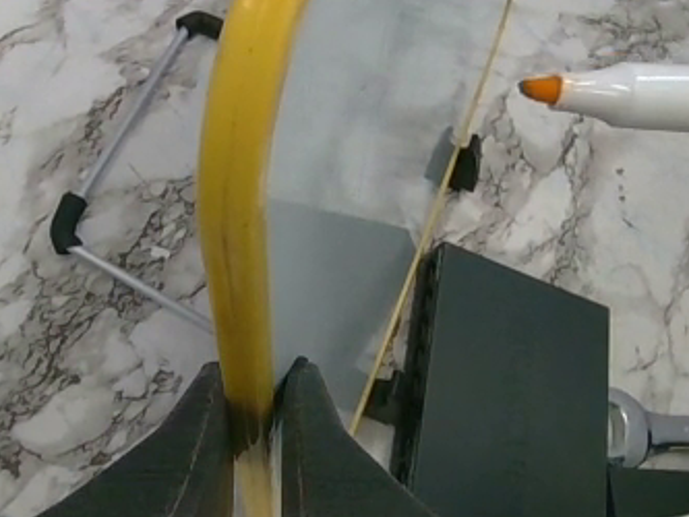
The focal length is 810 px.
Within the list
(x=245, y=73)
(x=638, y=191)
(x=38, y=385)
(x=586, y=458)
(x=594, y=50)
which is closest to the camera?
(x=245, y=73)

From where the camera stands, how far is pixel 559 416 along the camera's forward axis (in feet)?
1.244

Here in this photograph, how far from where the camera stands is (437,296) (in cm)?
37.7

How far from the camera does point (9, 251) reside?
0.323 meters

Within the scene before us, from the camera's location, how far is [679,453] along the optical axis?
1.427ft

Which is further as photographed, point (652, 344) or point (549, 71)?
point (549, 71)

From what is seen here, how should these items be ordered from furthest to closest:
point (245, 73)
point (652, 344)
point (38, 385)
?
point (652, 344)
point (38, 385)
point (245, 73)

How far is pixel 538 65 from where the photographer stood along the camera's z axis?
51.5 centimetres

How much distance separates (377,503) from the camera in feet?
0.275

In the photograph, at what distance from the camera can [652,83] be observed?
98 mm

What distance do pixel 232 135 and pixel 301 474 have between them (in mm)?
40

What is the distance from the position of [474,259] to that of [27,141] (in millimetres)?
212

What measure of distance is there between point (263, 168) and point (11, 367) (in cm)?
26.2

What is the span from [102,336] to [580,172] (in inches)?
11.88

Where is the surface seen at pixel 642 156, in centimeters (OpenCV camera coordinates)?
(18.7, -6.4, 52.2)

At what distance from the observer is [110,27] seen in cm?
38.9

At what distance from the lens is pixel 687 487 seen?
0.390 meters

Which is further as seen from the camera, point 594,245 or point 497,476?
point 594,245

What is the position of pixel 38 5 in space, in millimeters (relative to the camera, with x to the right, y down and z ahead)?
(-144, -119, 375)

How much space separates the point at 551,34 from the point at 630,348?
8.33 inches

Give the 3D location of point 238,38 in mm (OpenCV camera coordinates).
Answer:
(-9, -20, 72)

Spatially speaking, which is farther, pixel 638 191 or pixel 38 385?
pixel 638 191

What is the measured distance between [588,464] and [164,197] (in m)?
0.229
